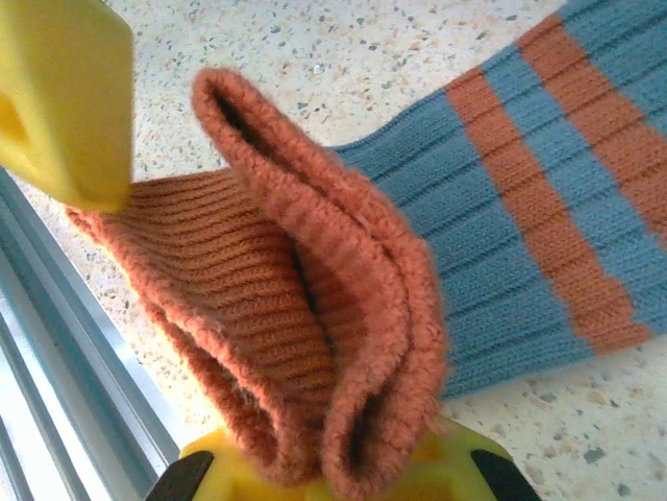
Input: To line the hand up with the orange cuff seen at <313, 313>, how far left or right, and how far up or down in millimeters? Leave out the unit. Use signs: + is left and down.
Output: [5, -31]
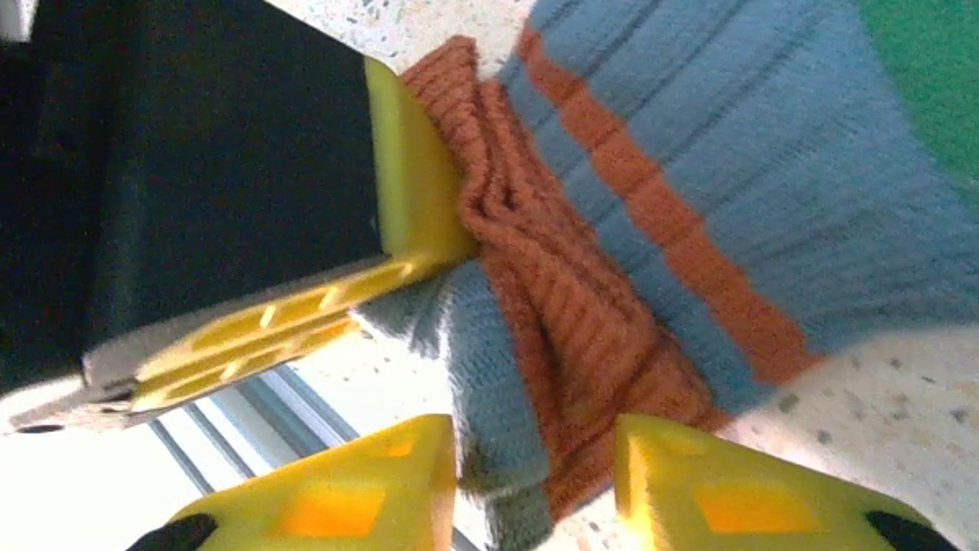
Input: To line the hand up with the grey-blue sock seen at <736, 54>, how far left or right, and how far up or down in millimeters? Leave out the unit. Count left and down as positive.
Output: [-31, -50]
